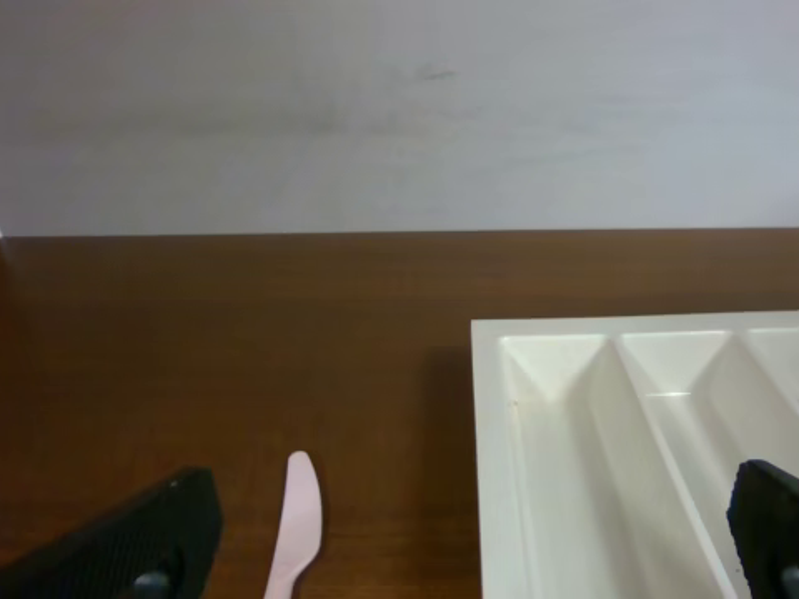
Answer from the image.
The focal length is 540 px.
What advance is still needed to bring the fingertips level with the tray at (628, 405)?
A. 34 centimeters B. 19 centimeters

B.

gripper has to go right for the tray?
A. No B. Yes

B.

